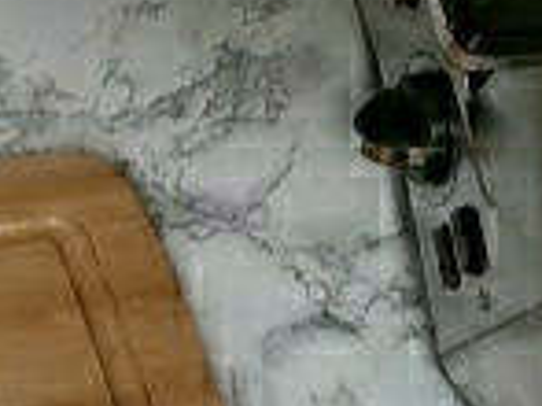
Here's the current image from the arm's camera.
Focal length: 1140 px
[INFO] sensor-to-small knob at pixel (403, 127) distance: 0.267 meters.
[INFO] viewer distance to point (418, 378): 0.319 meters.
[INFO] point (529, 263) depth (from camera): 0.238 meters.
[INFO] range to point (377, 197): 0.333 meters.
